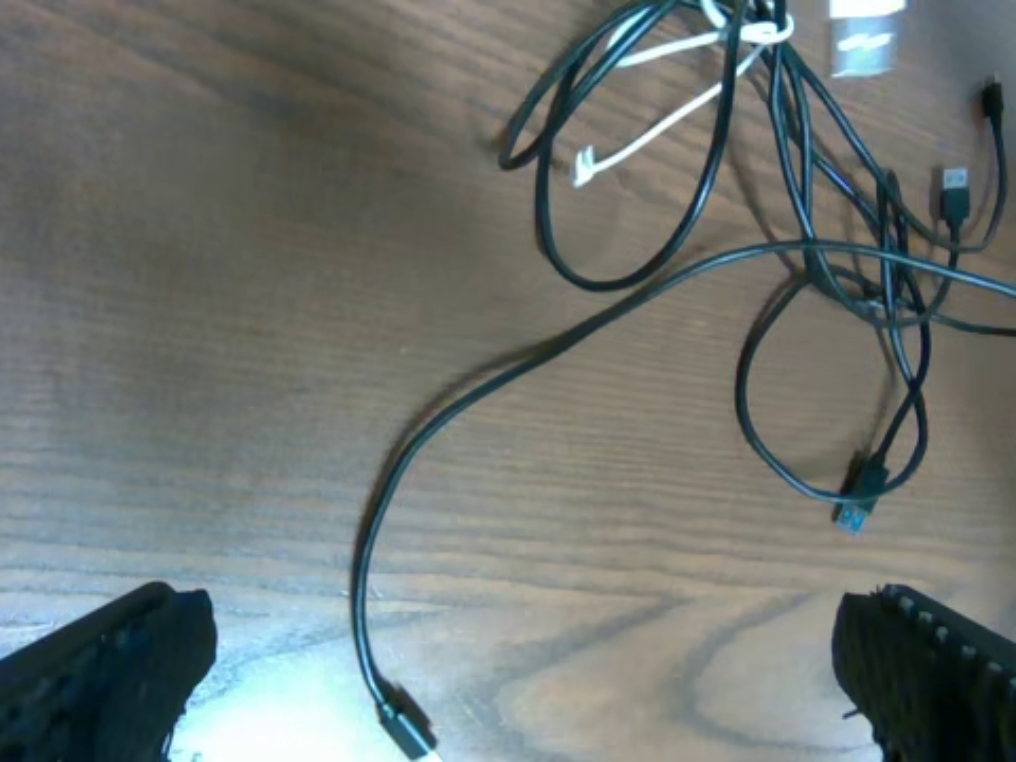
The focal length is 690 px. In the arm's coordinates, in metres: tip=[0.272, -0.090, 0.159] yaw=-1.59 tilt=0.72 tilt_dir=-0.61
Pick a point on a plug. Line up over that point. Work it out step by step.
Plug: pixel (866, 479)
Where the gripper would land: (317, 528)
Gap right in the image: about 0.277 m
Gap up in the image: about 0.018 m
Image right, in the arm's axes = (cos(yaw), sin(yaw)) = (cos(-1.59), sin(-1.59)) = (-0.019, -1.000)
Image up, in the arm's axes = (-sin(yaw), cos(yaw)) = (1.000, -0.019)
Move = gap right * image right + gap up * image up = 0.277 * (-0.019, -1.000) + 0.018 * (1.000, -0.019) = (0.013, -0.277) m
New position = tip + move = (0.272, -0.090) + (0.013, -0.277) = (0.285, -0.367) m
Length of the move = sqrt(0.013^2 + (-0.277)^2) = 0.277 m
Lined up before moving (within 0.02 m)? 0.277 >= 0.02, so no
